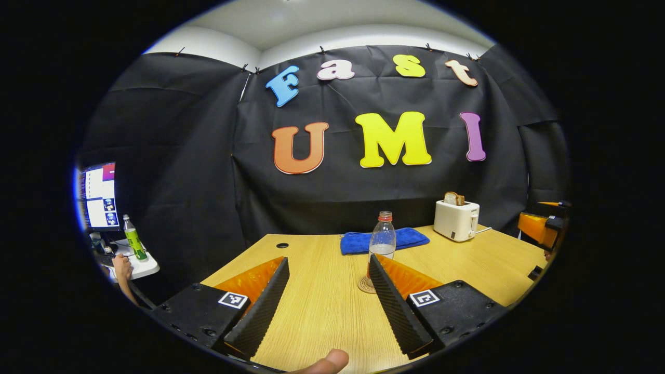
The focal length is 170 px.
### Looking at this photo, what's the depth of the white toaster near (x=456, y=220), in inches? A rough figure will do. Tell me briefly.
That's 19 in.

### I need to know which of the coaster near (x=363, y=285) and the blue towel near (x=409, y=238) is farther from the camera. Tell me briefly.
The blue towel, it's more distant.

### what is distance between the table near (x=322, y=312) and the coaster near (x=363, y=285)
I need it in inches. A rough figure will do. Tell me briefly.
Close to 5 in.

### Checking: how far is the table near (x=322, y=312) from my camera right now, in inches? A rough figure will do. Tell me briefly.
Somewhere near 10 in.

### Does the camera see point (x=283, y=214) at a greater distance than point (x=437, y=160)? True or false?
True

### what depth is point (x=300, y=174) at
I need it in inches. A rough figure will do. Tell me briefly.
29 in, roughly.

